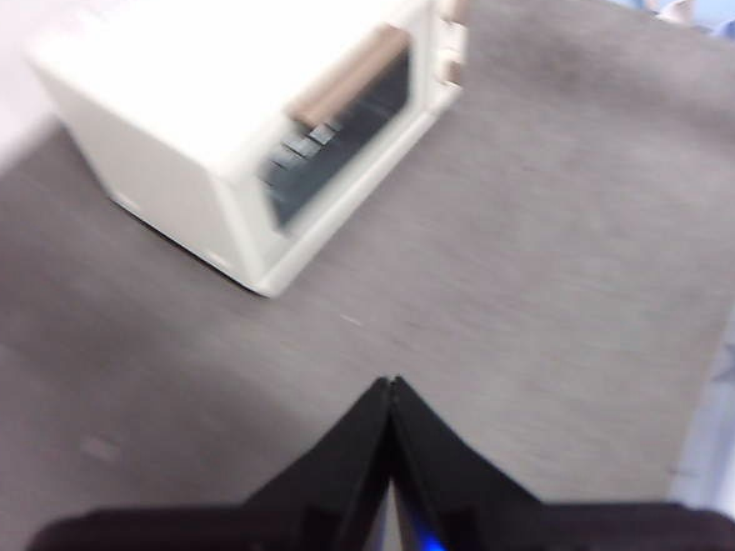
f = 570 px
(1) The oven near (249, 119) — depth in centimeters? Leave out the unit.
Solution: 42
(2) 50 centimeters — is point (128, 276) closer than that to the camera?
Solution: No
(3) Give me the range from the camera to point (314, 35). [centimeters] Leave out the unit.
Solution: 47
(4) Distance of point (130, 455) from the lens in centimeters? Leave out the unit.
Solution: 49
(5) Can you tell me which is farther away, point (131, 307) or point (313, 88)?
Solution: point (131, 307)
